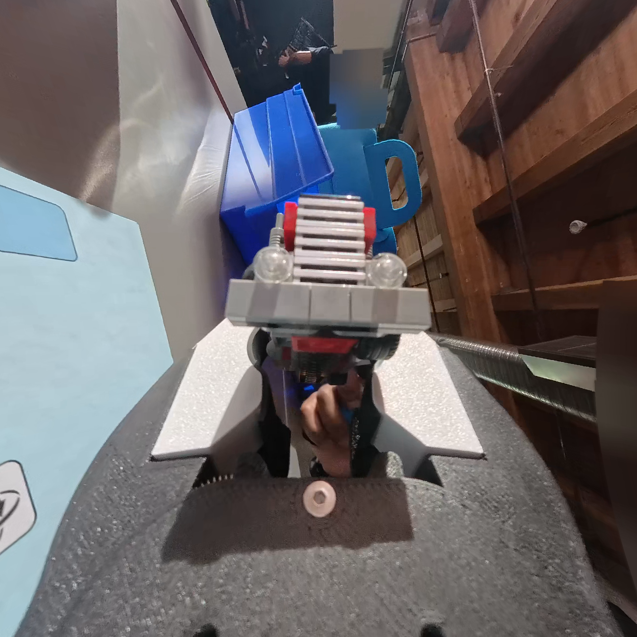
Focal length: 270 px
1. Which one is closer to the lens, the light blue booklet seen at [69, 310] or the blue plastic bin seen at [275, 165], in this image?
The light blue booklet is the nearer one.
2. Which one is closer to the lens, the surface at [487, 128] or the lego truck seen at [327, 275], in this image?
The lego truck seen at [327, 275] is the nearer one.
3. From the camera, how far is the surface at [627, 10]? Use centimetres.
Looks like 192 centimetres.
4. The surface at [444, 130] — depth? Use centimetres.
The depth is 374 centimetres.
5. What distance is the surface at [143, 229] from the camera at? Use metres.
Roughly 0.12 metres from the viewpoint.
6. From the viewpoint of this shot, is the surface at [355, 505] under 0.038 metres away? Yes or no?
No.
